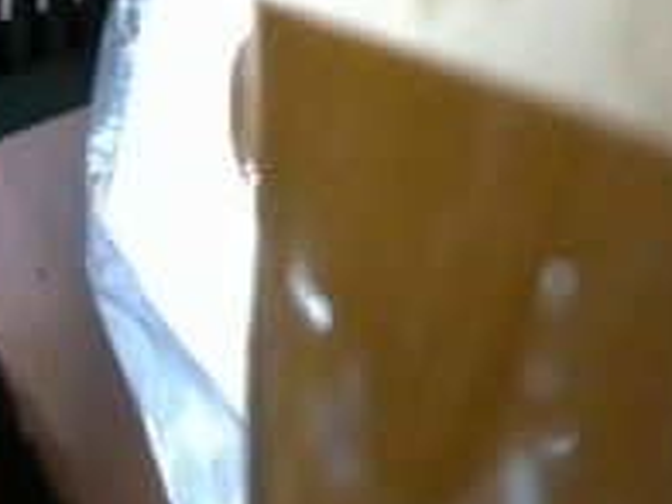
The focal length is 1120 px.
[INFO] the spot at pixel (25, 334) depth (from camera): 40.8 centimetres
[INFO] the spot at pixel (49, 457) range from camera: 40.3 centimetres
[INFO] camera-to-spot at pixel (56, 402) distance: 38.6 centimetres
[INFO] spatial distance the spot at pixel (49, 457) to the spot at pixel (25, 334): 4.2 centimetres
[INFO] camera depth of the spot at pixel (15, 138): 38.6 centimetres
